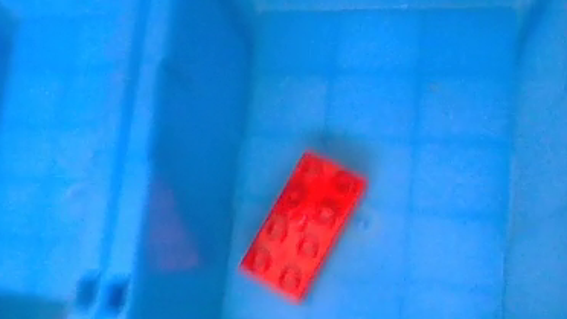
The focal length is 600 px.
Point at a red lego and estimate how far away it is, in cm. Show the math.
Pixel: (301, 229)
Endpoints: (269, 285), (338, 164)
Apparent span = √((338 - 269)² + (285 - 164)²) = 139 px
True span ≈ 6.4 cm
Depth = focal length · true span / apparent span = 600 · 6.4 / 139 = 27.6 cm
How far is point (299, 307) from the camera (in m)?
0.289
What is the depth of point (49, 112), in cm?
35.0
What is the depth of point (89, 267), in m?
0.207
